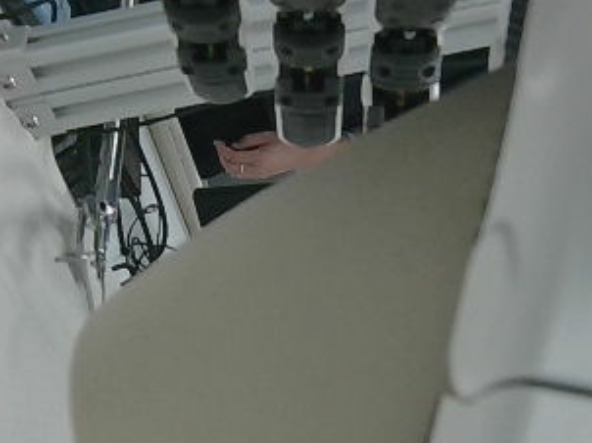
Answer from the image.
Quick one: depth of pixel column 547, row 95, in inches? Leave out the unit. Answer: 3.2
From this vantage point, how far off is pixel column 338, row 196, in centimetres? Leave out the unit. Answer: 11.7
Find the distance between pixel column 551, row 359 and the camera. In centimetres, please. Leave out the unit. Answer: 8.4
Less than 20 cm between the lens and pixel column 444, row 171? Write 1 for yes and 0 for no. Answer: 1
